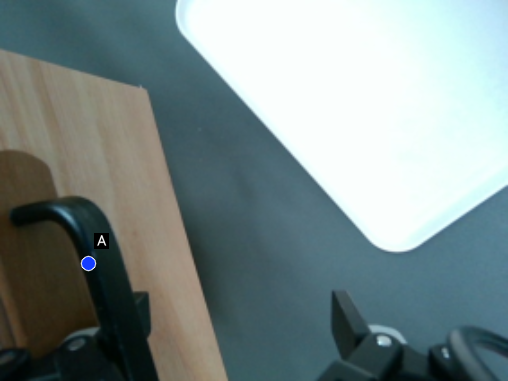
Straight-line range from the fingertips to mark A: 7.7 cm.
